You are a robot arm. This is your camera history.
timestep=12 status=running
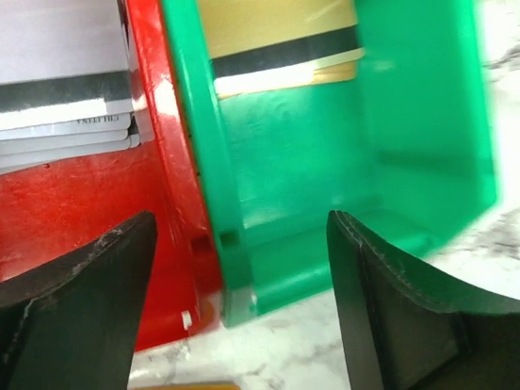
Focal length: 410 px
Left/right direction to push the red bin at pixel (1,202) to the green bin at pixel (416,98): right.
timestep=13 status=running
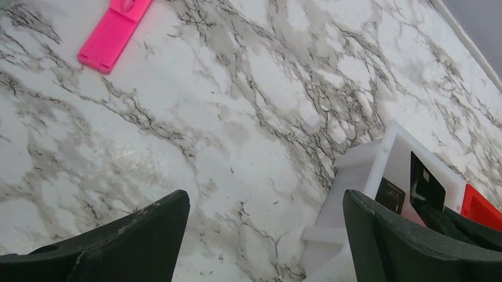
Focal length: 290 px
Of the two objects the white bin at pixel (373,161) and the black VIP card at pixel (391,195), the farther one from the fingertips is the black VIP card.
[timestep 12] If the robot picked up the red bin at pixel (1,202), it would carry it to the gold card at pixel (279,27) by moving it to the right in the frame.
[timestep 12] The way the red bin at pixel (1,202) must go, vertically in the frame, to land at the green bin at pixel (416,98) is up.
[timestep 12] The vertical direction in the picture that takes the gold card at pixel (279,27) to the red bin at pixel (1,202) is down.
